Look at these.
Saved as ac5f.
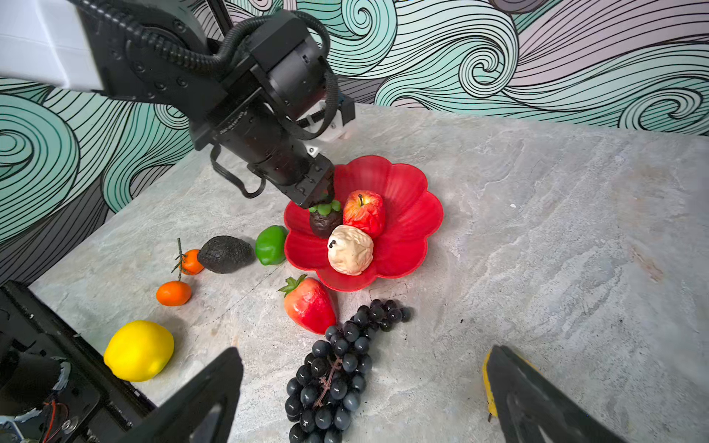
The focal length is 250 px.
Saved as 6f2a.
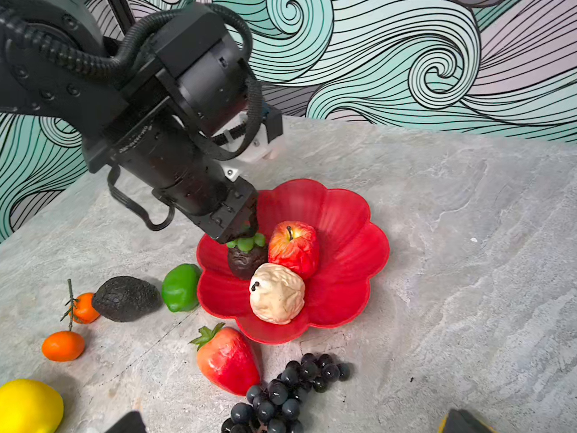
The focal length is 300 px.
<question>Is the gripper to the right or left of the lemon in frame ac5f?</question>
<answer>Right</answer>
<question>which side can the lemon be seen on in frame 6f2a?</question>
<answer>Left</answer>
